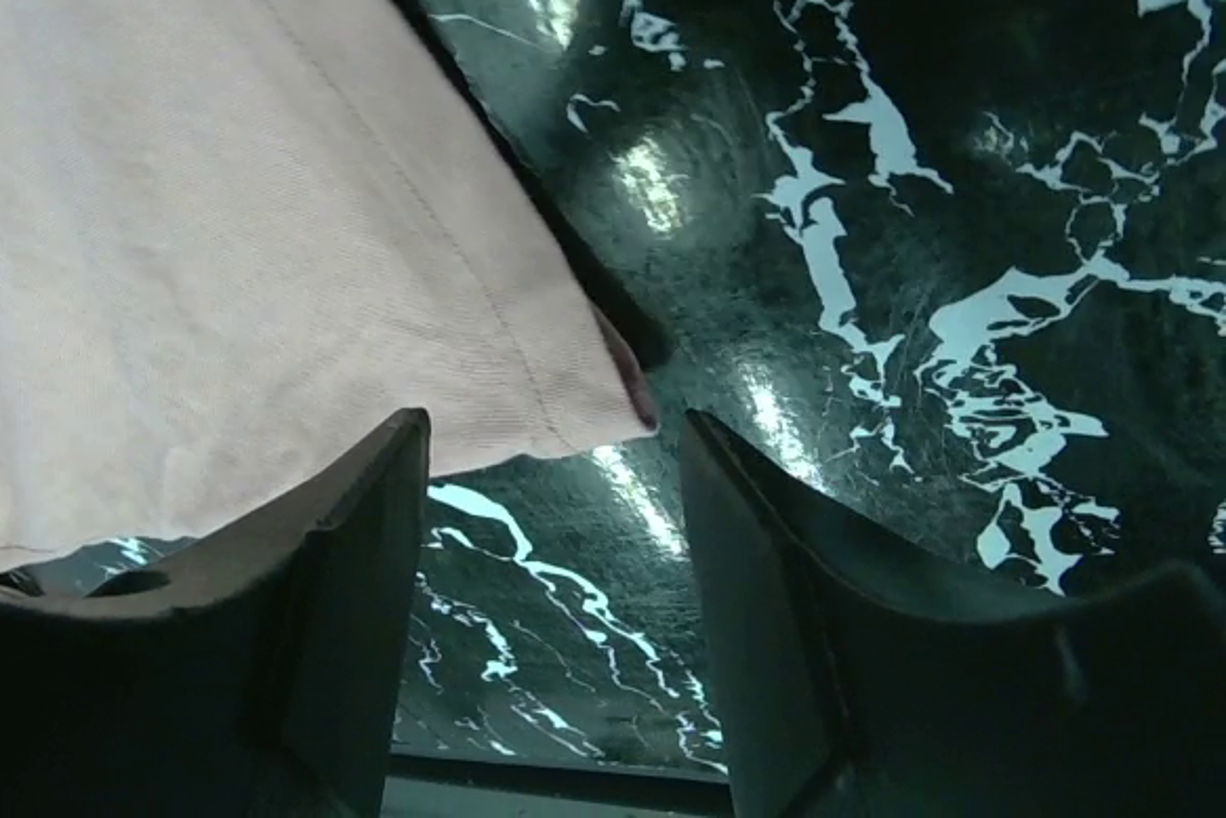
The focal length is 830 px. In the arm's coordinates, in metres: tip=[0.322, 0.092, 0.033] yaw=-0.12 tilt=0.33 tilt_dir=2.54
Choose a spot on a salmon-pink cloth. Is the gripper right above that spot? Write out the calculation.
Salmon-pink cloth: pixel (200, 219)
Going straight down, the gripper lands at: (576, 369)
Error right in the picture ≈ -0.085 m
Error up in the picture ≈ 0.015 m
Picture right, in the arm's axes = (cos(yaw), sin(yaw)) = (cos(-0.12), sin(-0.12)) = (0.993, -0.120)
Picture up, in the arm's axes = (-sin(yaw), cos(yaw)) = (0.120, 0.993)
Move = error right * picture right + error up * picture up = -0.085 * (0.993, -0.120) + 0.015 * (0.120, 0.993) = (-0.083, 0.025) m
Target = tip + move = (0.322, 0.092) + (-0.083, 0.025) = (0.239, 0.117) m
Length of the move = sqrt((-0.083)^2 + 0.025^2) = 0.087 m
Lined up (within 0.02 m)? 0.087 >= 0.02, so no
